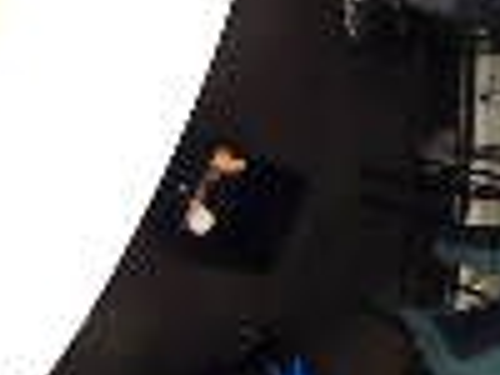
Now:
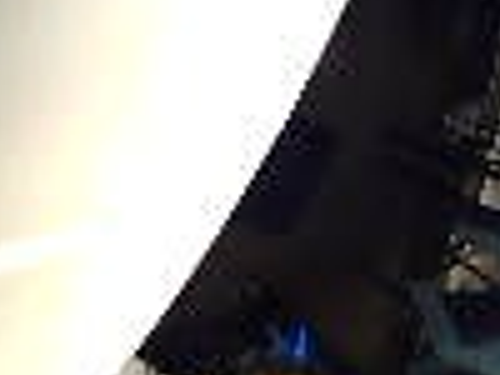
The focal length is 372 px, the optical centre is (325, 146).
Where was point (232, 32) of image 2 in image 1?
[136, 84]
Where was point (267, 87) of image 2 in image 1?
[163, 115]
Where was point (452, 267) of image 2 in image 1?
[454, 294]
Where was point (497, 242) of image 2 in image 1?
[477, 255]
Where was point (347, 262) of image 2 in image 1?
[342, 300]
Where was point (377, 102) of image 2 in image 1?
[346, 143]
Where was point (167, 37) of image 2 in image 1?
[97, 91]
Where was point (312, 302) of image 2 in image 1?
[313, 343]
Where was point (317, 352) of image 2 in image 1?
out of view
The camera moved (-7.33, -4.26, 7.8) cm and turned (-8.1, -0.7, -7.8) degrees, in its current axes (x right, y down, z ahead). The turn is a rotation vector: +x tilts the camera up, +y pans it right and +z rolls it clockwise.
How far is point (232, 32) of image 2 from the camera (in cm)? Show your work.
In image 1: (136, 84)
Lens distortion: too large to triangulate
Estimated depth: about 13.1 cm
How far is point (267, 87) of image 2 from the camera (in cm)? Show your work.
In image 1: (163, 115)
Lens distortion: too large to triangulate
Estimated depth: about 14.8 cm
